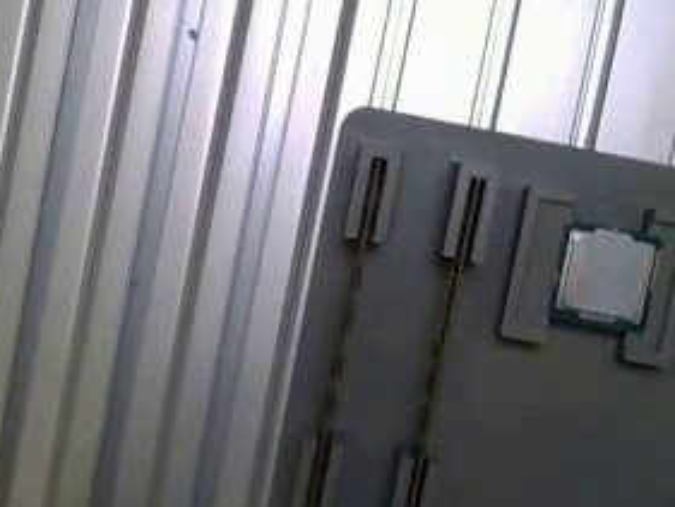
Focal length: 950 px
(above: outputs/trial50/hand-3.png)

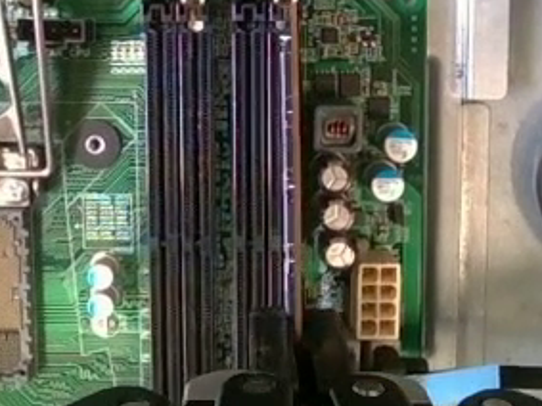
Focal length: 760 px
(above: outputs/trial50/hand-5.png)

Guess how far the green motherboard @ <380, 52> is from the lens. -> About 18.4 cm
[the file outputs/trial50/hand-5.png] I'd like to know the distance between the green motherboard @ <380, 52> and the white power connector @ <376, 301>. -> About 5.9 cm
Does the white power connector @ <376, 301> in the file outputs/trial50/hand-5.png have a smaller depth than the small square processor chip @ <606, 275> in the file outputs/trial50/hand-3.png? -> Yes
